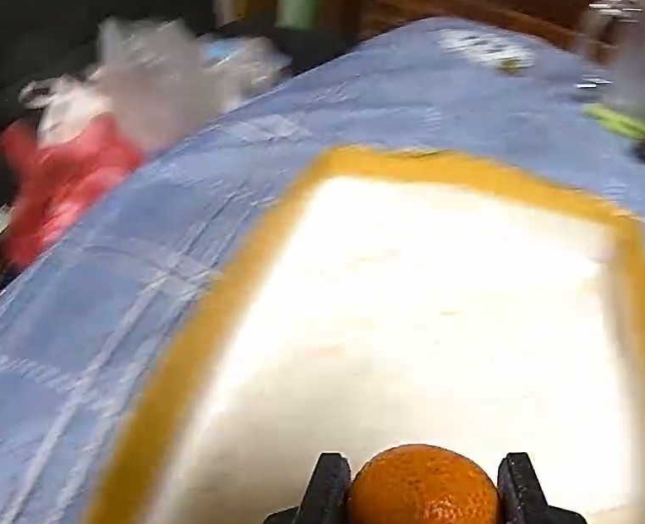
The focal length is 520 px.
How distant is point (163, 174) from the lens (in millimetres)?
304

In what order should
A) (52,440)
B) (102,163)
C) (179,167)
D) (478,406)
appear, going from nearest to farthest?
(52,440), (478,406), (179,167), (102,163)

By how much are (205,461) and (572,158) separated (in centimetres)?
35.2

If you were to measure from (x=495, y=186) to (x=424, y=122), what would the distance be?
0.393 ft

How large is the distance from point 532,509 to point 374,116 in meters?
0.33

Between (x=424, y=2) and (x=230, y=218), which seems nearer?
(x=230, y=218)

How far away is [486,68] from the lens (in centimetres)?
53.4

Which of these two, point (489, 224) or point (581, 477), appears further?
point (489, 224)

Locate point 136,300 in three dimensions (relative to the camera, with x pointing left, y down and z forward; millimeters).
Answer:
(85, 15, 226)

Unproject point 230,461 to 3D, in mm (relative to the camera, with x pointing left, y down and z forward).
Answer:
(35, 70, 176)

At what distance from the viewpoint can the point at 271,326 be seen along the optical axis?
0.23 meters

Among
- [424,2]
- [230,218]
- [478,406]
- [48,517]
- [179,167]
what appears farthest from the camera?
[424,2]

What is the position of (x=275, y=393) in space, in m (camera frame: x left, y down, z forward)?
(0.020, 0.051, 0.201)

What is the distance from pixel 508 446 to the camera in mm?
188

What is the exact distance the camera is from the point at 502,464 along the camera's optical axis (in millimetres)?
109

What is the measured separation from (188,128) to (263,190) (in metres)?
0.41

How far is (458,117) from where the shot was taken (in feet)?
1.31

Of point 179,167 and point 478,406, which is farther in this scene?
point 179,167

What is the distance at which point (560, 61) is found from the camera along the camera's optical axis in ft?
1.99

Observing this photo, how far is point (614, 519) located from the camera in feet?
0.53

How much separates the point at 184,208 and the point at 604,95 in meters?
0.45

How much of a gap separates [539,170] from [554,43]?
0.90m

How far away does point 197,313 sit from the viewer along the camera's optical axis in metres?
0.18
